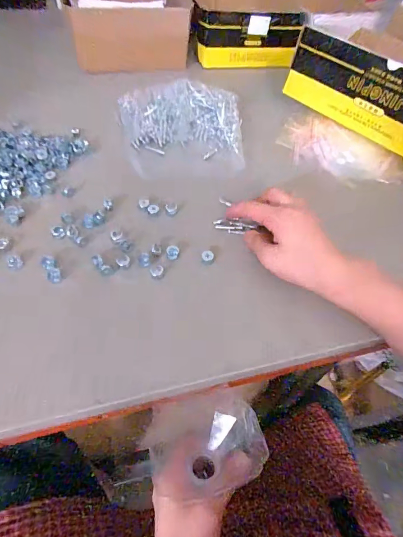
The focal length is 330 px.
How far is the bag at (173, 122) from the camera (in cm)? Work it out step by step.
Endpoints: (121, 127), (241, 127)
True span ≈ 18.5 cm
Span in the image = 241 - 121 = 120 px
Distance from the camera = focal length × true span / span in the image = 330 × 18.5 / 120 = 50.9 cm
